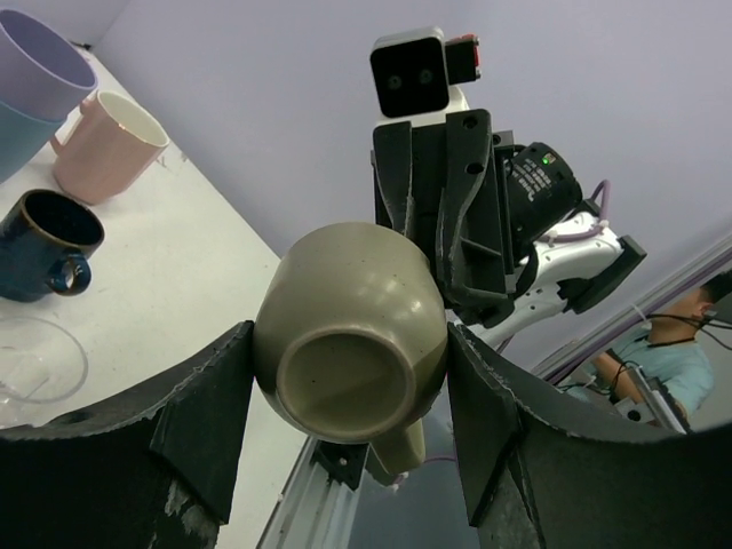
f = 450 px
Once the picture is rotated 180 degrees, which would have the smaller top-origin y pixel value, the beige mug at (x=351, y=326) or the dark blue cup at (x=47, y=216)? The beige mug
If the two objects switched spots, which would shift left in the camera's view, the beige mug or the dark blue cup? The beige mug
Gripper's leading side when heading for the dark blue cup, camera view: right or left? Left
